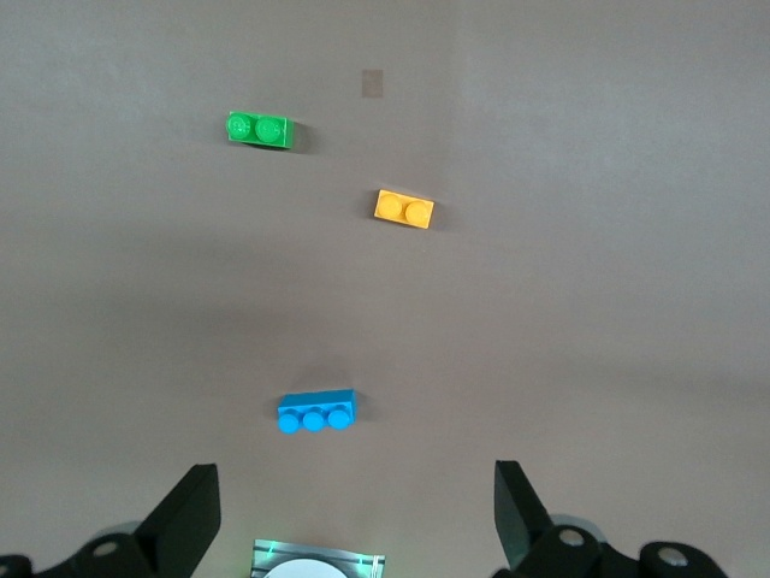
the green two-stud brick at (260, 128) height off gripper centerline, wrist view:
Up 8.2 inches.
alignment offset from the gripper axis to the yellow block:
Right 1.1 inches, up 5.0 inches.
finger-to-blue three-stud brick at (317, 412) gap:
17.3 inches.
